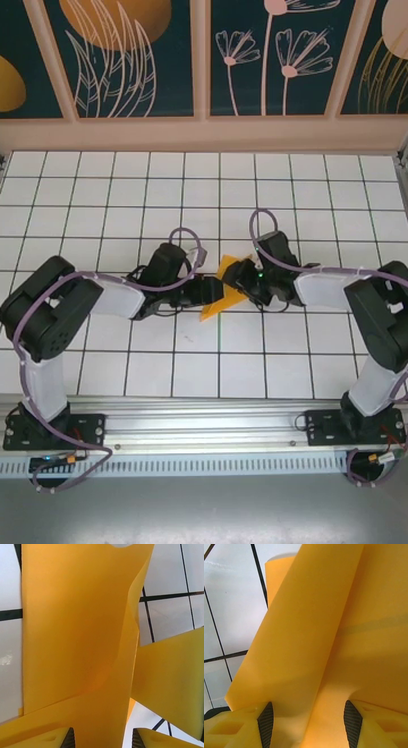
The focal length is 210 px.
Operator: Left or right: where is the paper near <75, 628> relative to the jaws?
Robot: left
Operator: Along the approach direction, how far is the paper near <75, 628> past the fingertips? [cm] Round it. Digits only.
Robot: 4
